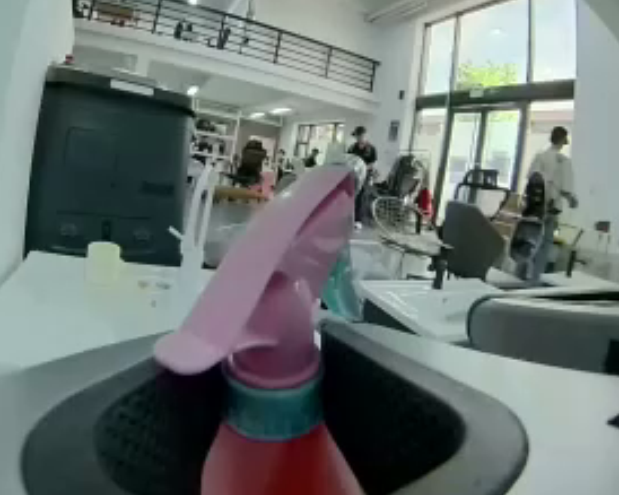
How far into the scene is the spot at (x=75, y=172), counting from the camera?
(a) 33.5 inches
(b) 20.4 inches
(a)
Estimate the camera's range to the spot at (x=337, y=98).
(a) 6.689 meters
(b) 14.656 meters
(a)
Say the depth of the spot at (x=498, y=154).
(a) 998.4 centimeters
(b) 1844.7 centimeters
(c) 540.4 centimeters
(c)
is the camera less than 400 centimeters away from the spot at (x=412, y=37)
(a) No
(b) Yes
(a)
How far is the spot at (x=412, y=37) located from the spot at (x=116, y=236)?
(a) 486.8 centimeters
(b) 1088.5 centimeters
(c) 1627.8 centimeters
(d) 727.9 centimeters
(d)
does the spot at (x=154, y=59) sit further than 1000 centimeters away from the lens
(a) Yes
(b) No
(b)
